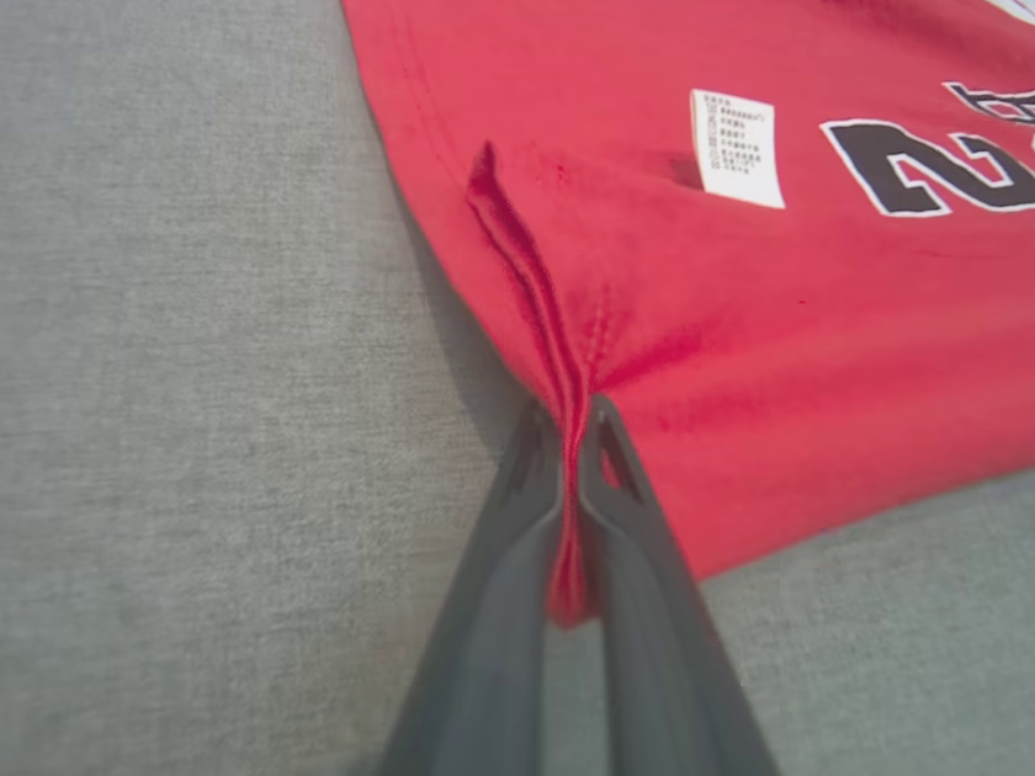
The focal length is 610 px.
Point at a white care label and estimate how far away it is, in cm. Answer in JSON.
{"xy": [733, 121], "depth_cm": 16.6}
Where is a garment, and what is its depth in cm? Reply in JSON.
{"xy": [881, 330], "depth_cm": 15.5}
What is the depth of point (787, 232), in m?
0.164
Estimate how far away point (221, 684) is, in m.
0.098
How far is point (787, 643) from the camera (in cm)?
12.1
